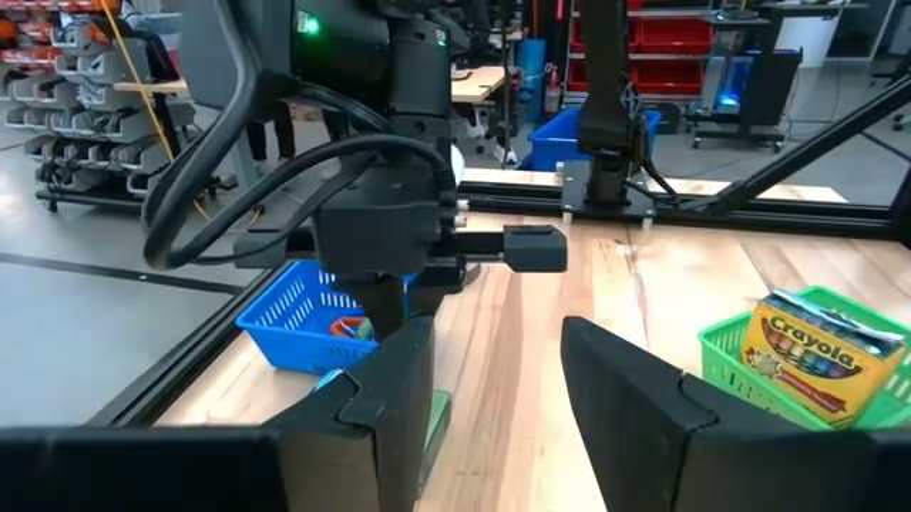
Along the direction of approach, how far does the yellow crayon box seen at (x=823, y=356) lie ahead of the tips?
Answer:
Approx. 153 mm
Gripper needs to go left or right to reach the yellow crayon box seen at (x=823, y=356)?
Answer:
Right
